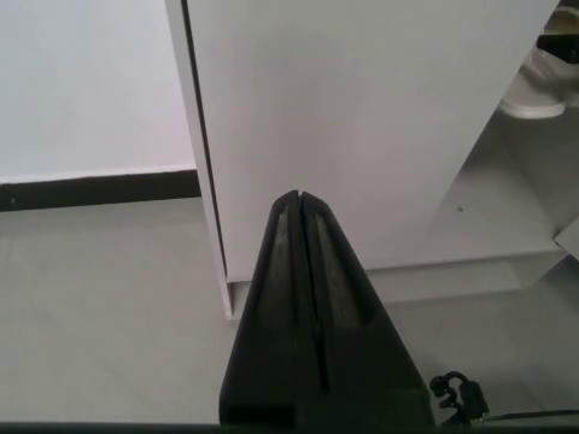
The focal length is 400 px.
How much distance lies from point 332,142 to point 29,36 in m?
0.407

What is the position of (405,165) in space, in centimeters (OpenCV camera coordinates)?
(10.6, -4.7, 37.0)

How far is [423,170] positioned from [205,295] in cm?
38.0

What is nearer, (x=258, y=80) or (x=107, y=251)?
(x=258, y=80)

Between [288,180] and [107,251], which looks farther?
[107,251]

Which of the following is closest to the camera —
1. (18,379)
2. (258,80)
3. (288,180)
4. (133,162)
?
(258,80)

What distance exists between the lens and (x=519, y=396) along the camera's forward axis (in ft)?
1.823

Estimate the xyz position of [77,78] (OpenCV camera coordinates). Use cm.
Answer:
(-28.4, -18.5, 50.8)

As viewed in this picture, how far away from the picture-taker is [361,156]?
1.150 feet

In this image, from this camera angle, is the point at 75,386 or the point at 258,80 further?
the point at 75,386

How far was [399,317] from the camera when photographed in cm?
60.9

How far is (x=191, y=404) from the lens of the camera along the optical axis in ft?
1.685

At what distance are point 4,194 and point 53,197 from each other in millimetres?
76

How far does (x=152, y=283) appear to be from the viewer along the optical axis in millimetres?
606

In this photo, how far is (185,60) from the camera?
0.249 metres

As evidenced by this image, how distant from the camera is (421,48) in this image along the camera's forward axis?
0.910ft

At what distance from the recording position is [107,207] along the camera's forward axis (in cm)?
67.4

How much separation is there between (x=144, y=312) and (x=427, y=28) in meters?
0.519

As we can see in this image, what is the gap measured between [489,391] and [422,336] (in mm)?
109

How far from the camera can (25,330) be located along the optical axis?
549mm

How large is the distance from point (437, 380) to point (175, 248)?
44.0cm

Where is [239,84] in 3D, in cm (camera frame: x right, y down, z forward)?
(-3.6, -9.2, 27.3)

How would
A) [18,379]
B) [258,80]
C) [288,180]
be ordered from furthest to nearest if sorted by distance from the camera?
[18,379], [288,180], [258,80]
